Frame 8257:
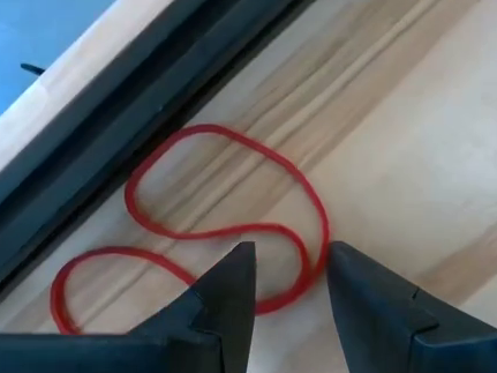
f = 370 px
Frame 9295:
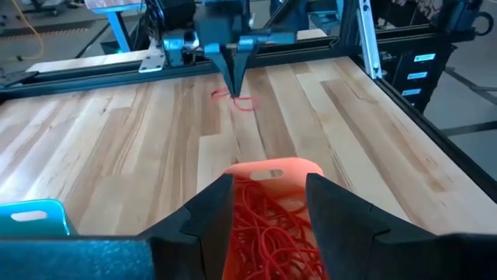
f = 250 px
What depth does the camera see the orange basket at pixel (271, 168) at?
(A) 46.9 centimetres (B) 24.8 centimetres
(B) 24.8 centimetres
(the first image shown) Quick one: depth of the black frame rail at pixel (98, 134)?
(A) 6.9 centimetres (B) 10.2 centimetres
(B) 10.2 centimetres
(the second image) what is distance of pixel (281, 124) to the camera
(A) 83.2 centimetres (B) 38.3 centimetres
(B) 38.3 centimetres
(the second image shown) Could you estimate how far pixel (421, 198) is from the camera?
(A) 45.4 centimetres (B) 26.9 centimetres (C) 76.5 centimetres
(B) 26.9 centimetres
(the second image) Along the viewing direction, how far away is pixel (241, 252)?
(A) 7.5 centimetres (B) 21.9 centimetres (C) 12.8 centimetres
(B) 21.9 centimetres
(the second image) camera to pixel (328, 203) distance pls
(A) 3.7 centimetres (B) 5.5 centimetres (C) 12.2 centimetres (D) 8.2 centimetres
(D) 8.2 centimetres
